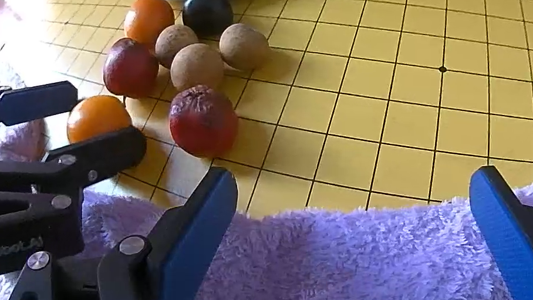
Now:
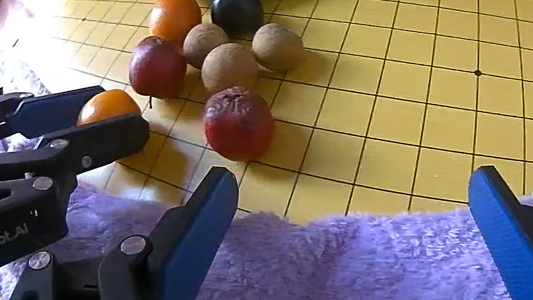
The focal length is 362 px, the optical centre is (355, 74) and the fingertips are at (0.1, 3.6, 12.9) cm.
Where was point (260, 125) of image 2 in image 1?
[223, 123]
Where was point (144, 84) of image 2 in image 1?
[117, 85]
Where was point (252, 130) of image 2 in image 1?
[215, 127]
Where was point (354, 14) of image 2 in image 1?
[321, 13]
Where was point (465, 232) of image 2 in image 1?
[419, 229]
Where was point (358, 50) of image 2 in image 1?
[323, 48]
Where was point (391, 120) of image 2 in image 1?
[353, 117]
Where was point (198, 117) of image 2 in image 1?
[166, 115]
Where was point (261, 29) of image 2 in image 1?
[228, 29]
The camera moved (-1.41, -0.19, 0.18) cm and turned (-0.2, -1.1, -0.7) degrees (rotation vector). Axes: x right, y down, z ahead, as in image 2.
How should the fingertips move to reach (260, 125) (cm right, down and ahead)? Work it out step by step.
In image 1: (223, 123)
Lens distortion: too large to triangulate
Estimated depth ≈ 13.6 cm
Right of the camera ≈ -3.7 cm
Down from the camera ≈ 2.0 cm
Offset = (right, down, depth) - fingertips = (-3.7, 2.0, 13.6) - (0.1, 3.6, 12.9) = (-3.8, -1.6, 0.7) cm
Would the fingertips close on that exact spot? maybe
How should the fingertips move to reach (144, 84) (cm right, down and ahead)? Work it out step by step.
In image 1: (117, 85)
Lens distortion: too large to triangulate
Estimated depth ≈ 15.1 cm
Right of the camera ≈ -10.0 cm
Down from the camera ≈ 0.5 cm
Offset = (right, down, depth) - fingertips = (-10.0, 0.5, 15.1) - (0.1, 3.6, 12.9) = (-10.1, -3.1, 2.2) cm
Would the fingertips close on that exact spot? no
